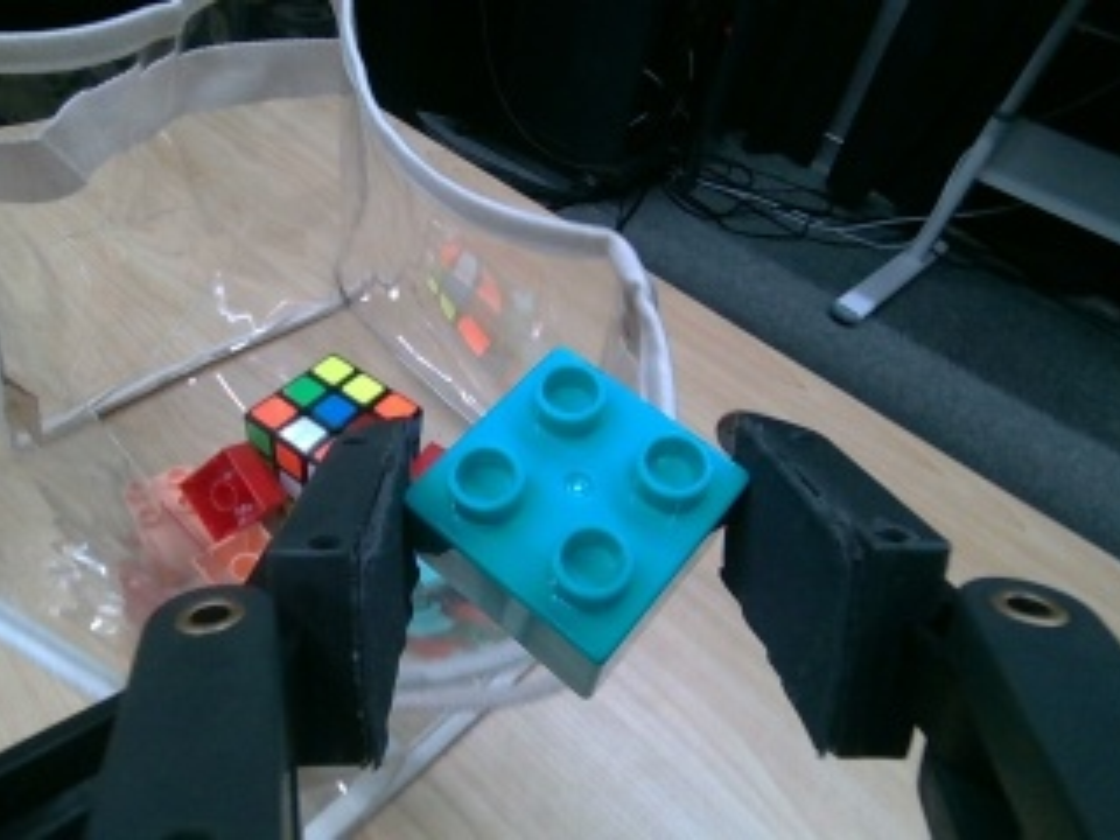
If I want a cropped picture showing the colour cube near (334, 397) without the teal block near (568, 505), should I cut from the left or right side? right
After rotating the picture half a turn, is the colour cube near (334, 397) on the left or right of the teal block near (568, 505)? right
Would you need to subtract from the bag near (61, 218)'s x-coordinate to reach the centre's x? no
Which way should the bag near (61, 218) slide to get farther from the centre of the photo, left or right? left
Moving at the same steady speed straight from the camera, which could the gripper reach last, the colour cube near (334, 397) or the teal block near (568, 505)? the colour cube
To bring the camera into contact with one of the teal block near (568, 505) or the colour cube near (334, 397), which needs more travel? the colour cube
